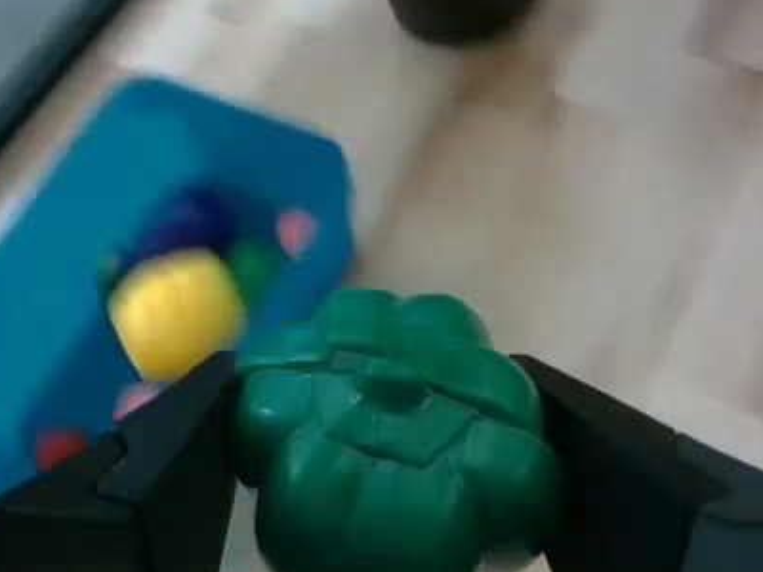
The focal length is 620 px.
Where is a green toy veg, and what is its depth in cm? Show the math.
Location: (391, 443)
Edges: (237, 449), (554, 449)
Apparent size = 554 - 237 = 317 px
Actual size ≈ 4.3 cm
Distance = focal length * actual size / apparent size = 620 * 4.3 / 317 = 8.4 cm
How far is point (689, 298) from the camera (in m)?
0.258
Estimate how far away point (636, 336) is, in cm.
25.7
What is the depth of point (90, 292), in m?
0.316
